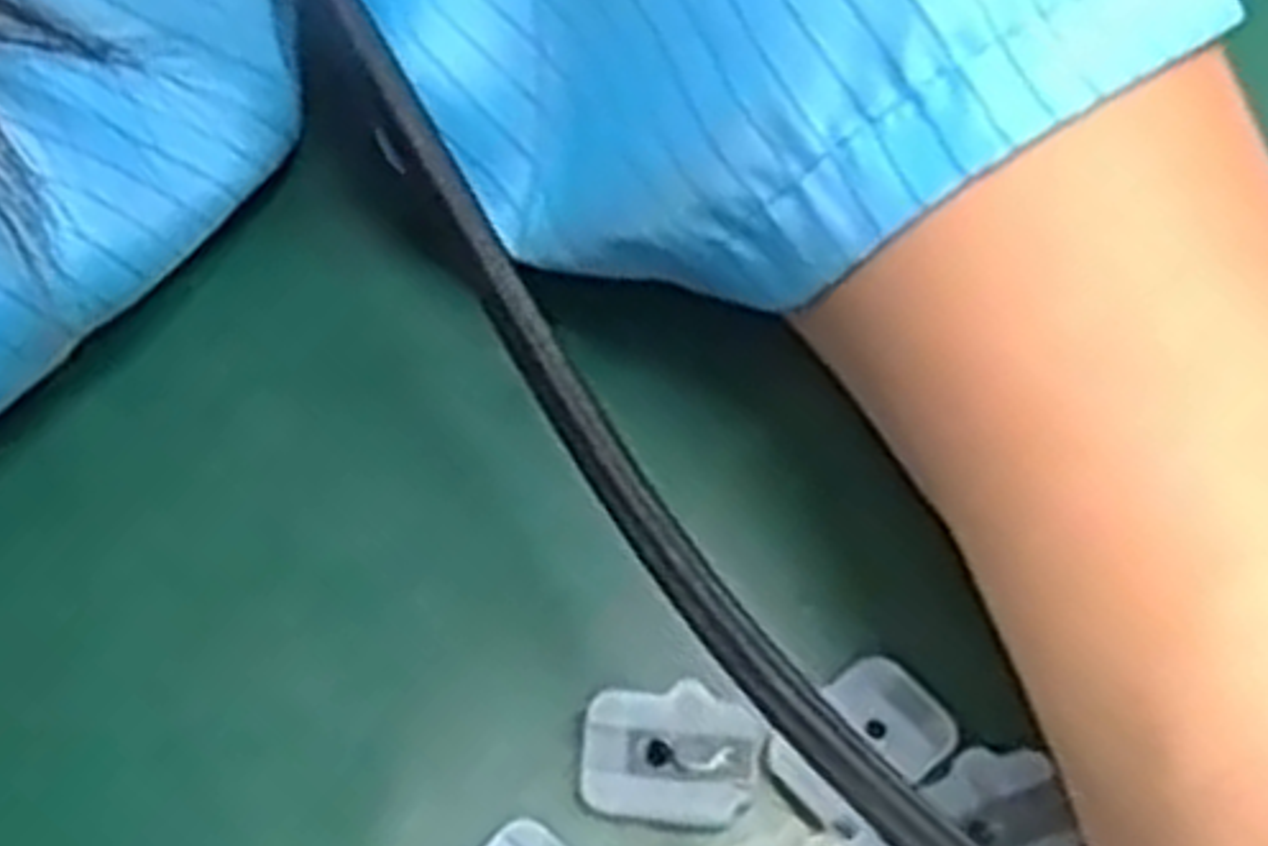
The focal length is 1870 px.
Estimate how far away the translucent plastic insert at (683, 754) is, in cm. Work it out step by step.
Endpoints: (579, 754), (763, 754)
Physical size ~ 2.3 cm
Size in the image = 763 - 579 = 184 px
Distance from the camera = focal length * physical size / size in the image = 1870 * 2.3 / 184 = 23.4 cm
